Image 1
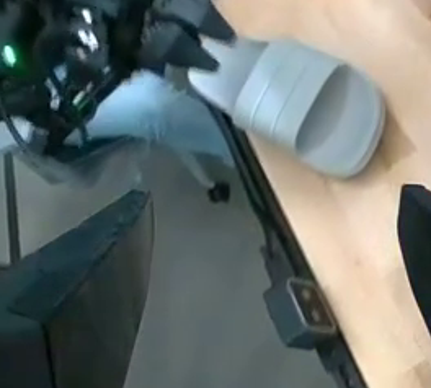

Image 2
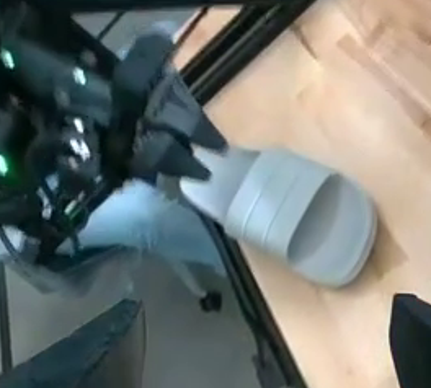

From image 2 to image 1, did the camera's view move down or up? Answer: Down.
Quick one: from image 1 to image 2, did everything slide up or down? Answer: Down.
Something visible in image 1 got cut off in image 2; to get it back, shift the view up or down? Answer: Down.
